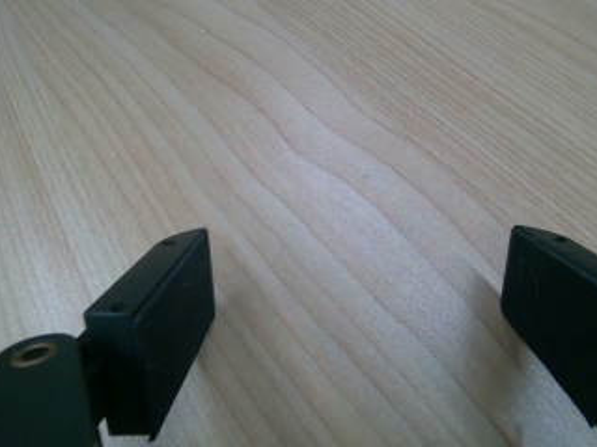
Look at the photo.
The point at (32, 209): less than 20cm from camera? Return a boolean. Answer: True
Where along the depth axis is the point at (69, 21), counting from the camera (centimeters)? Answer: About 17cm.
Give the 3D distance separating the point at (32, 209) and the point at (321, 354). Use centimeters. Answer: The distance is about 9cm.
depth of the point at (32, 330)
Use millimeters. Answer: Around 105mm.
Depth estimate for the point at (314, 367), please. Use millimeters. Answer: It's roughly 96mm from the lens.
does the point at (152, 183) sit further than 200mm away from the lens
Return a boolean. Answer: False
